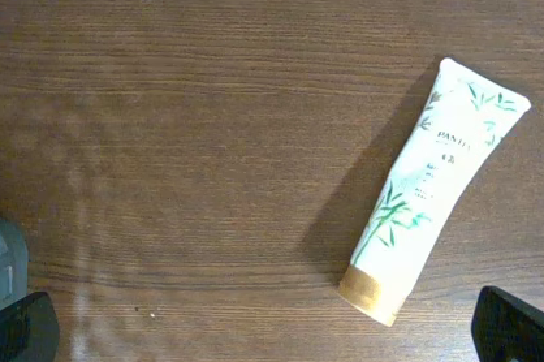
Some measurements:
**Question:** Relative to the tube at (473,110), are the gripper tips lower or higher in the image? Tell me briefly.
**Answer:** The gripper tips are lower in the image.

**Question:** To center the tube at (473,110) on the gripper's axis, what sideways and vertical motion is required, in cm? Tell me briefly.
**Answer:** You'd move 16.3 centimetres to the right and 3.6 centimetres down.

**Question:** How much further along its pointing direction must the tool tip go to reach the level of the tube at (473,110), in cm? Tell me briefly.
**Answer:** Around 24.9 centimetres to go.

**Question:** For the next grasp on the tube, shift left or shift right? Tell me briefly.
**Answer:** Going by the photo, right.

